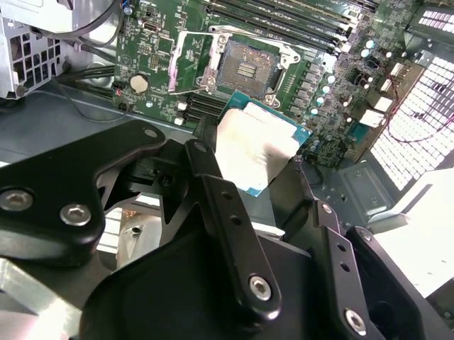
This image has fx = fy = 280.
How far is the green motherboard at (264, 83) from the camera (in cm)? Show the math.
Physical size ≈ 29.6 cm
Opposite edges: (114, 83), (374, 83)
Size in the image = 374 - 114 = 260 px
Depth = focal length · physical size / size in the image = 280 · 29.6 / 260 = 31.9 cm
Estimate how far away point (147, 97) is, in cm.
33.6
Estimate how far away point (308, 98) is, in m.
0.33
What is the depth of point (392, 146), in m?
0.29
